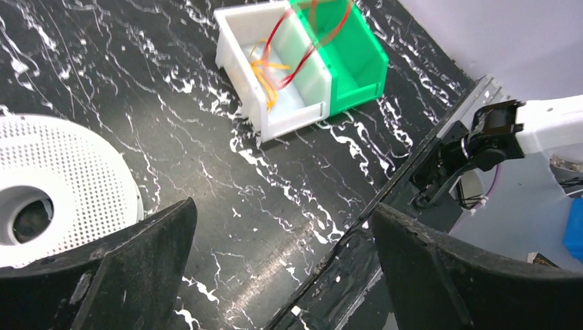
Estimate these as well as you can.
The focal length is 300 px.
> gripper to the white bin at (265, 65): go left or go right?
left
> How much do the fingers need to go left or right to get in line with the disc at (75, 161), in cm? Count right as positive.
-20.9
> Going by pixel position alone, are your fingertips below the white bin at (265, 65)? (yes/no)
Yes.
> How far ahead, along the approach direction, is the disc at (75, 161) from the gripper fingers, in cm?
11.2
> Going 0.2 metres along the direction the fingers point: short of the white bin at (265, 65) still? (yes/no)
Yes.
